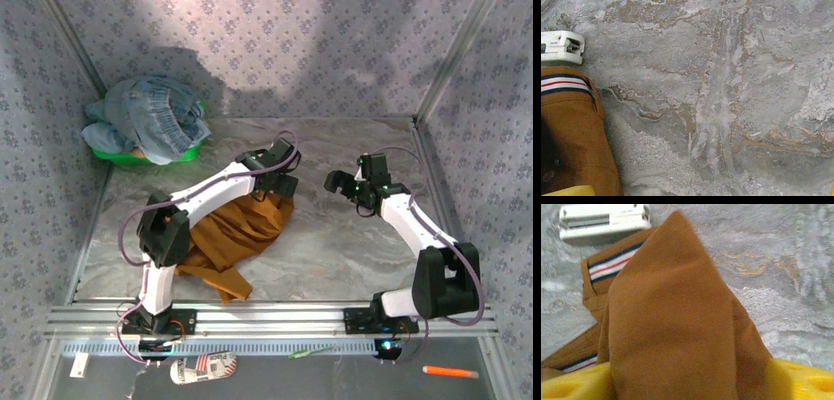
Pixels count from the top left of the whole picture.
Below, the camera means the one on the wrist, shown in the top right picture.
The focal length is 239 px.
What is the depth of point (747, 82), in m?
0.206
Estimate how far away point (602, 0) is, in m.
0.296
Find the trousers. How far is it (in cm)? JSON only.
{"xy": [576, 142], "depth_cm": 22.1}
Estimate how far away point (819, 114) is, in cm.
17.9
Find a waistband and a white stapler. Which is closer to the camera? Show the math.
Waistband: pixel (554, 86), depth ~ 23.5 cm
White stapler: pixel (551, 47), depth ~ 28.9 cm
Compare the depths: 23.5 < 28.9
Closer: waistband
